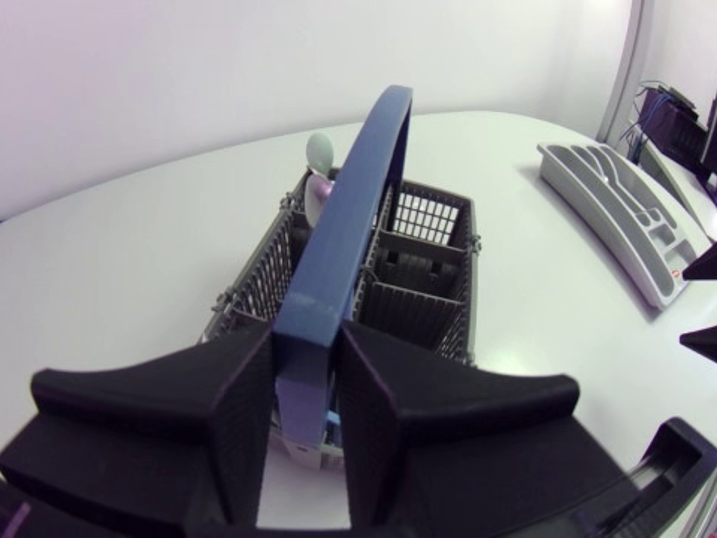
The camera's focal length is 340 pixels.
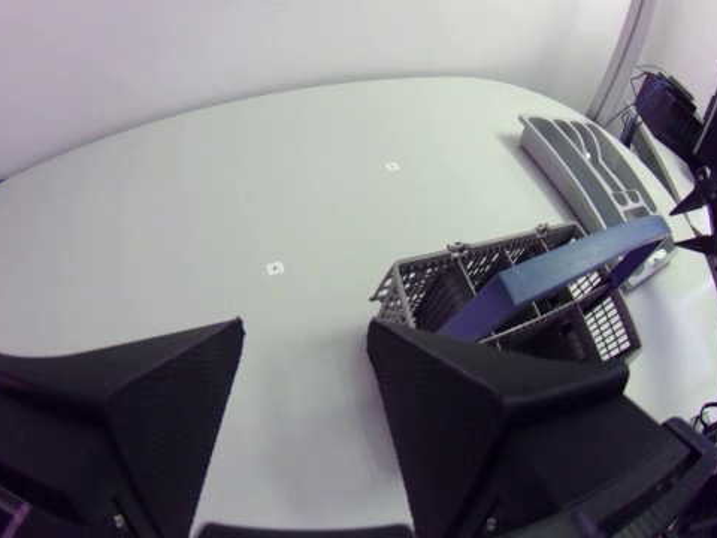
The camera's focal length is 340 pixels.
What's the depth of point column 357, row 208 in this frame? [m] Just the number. 0.421
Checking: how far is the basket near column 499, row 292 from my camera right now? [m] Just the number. 0.135
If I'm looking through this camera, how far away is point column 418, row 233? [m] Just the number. 0.413
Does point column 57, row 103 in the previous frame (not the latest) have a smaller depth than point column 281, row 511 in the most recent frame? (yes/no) no
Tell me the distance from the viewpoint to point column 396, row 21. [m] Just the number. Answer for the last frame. 0.542
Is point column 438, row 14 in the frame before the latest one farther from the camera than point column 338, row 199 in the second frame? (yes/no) yes
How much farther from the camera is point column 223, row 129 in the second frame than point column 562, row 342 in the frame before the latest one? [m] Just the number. 0.153
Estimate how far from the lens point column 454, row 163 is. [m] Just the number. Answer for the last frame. 0.502
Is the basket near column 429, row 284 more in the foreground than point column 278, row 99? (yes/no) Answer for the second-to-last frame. yes
